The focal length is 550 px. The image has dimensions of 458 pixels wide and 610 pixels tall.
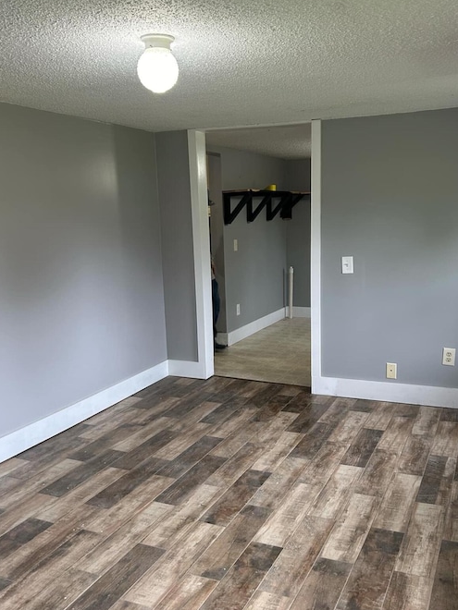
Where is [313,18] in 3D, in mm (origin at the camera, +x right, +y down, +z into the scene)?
(293, -995, 1919)

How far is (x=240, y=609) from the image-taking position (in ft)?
6.63

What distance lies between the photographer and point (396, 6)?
5.92 feet

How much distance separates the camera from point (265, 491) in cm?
287

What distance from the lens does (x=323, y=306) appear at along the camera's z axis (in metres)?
4.25

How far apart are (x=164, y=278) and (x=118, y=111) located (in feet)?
5.22

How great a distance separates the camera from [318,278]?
13.9 ft

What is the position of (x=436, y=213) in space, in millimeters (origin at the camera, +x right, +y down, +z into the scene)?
(1439, -633, 3804)

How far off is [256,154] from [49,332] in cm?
387

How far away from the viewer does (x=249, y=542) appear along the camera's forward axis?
2.43 m

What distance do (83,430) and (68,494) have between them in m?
0.89

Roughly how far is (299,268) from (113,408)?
12.8 feet

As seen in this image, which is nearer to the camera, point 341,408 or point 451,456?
point 451,456

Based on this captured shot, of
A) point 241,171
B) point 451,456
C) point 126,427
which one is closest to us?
point 451,456

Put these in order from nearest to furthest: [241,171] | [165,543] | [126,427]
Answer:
[165,543], [126,427], [241,171]

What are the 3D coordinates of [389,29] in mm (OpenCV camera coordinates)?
(599, -1026, 2043)

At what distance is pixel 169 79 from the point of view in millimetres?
2145

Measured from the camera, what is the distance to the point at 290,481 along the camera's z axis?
2.97 metres

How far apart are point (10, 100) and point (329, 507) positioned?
2793 mm

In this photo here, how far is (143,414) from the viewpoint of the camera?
13.3 ft

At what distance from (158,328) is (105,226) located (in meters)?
1.09

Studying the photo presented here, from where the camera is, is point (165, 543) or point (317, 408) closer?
point (165, 543)

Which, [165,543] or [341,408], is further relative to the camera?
[341,408]
